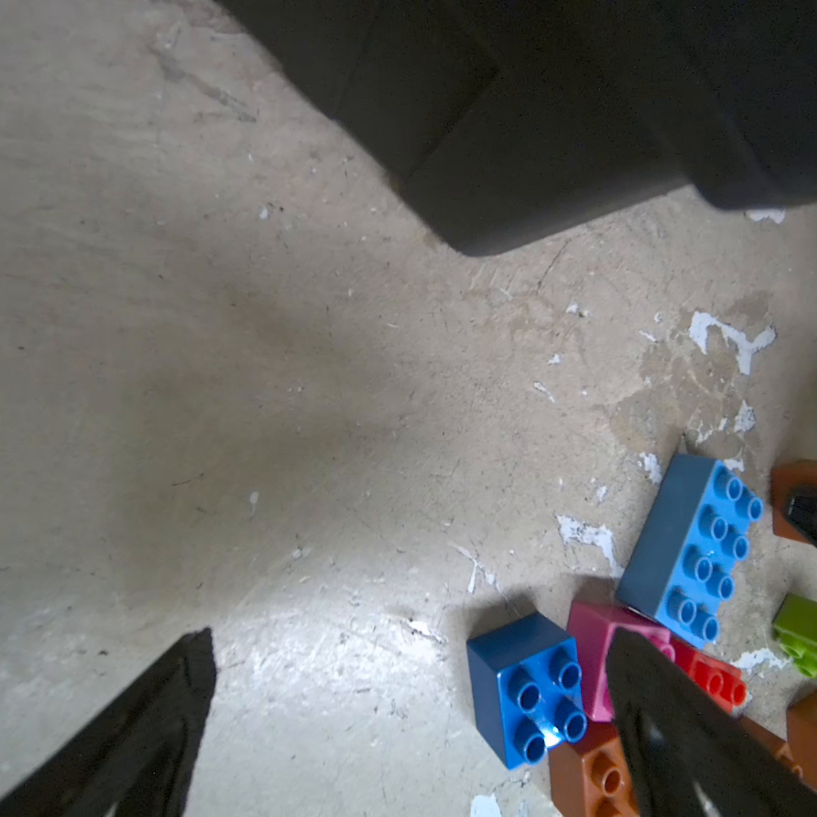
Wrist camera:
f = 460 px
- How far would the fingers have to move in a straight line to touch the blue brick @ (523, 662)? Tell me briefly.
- The blue brick @ (523, 662) sits 0.067 meters from the gripper's fingertips.
